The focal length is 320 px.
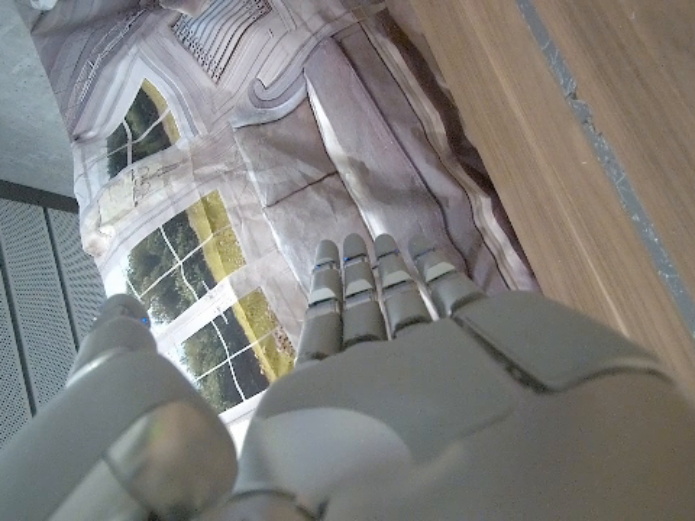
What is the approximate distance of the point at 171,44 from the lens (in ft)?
2.193

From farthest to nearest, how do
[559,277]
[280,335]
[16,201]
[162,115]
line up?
[16,201], [162,115], [280,335], [559,277]

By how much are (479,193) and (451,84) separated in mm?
167

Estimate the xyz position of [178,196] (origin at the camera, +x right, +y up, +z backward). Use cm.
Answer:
(-32.0, 11.2, -60.2)

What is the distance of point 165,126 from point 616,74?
30.55 inches

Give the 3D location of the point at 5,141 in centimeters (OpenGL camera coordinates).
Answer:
(-121.4, 38.8, -110.2)

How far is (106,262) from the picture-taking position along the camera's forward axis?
25.52 inches

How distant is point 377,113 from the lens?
0.574 m

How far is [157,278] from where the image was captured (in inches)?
23.81

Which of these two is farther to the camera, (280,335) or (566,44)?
(280,335)

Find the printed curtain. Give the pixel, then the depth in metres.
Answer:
(239, 188), 0.591 metres

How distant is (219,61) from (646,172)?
2.290 feet

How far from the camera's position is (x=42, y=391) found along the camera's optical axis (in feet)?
3.587

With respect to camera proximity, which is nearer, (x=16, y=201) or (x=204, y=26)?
(x=204, y=26)

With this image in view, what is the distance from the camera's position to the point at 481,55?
1.273 feet

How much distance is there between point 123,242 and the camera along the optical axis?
61.8cm

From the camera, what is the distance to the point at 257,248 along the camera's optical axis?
567mm

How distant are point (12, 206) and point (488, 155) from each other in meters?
1.710
